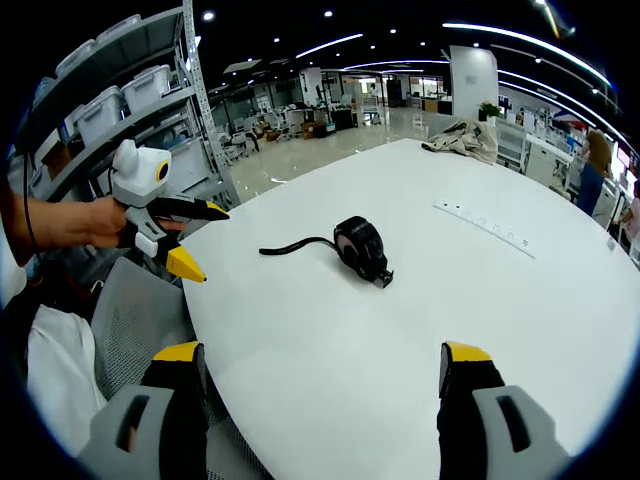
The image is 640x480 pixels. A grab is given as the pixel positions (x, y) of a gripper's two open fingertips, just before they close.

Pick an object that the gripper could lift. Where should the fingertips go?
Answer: [[334, 252], [380, 231]]

